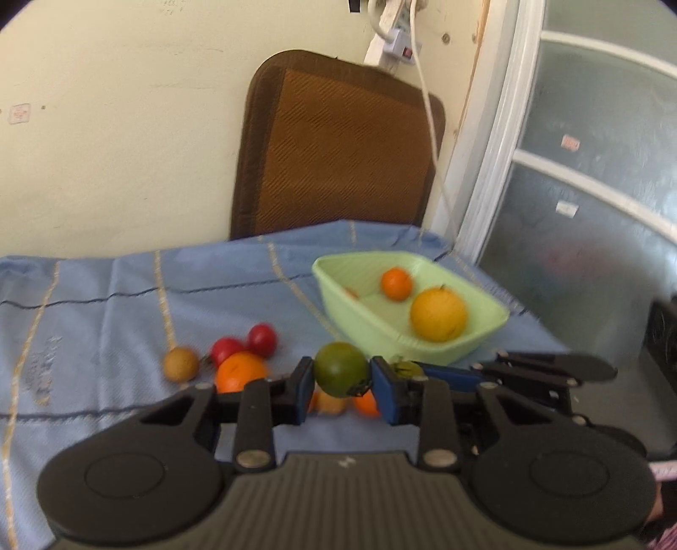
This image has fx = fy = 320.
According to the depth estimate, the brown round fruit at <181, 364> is 8.0 inches from the camera.
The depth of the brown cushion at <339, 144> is 17.1 inches.
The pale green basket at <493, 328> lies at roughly 10.9 inches from the camera.
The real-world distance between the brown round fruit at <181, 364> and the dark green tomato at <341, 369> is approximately 5.3 inches.
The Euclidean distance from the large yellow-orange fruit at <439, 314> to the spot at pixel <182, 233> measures 13.7 inches.
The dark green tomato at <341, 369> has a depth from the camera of 5.5 inches.
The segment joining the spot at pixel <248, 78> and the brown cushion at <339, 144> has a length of 6.6 inches.
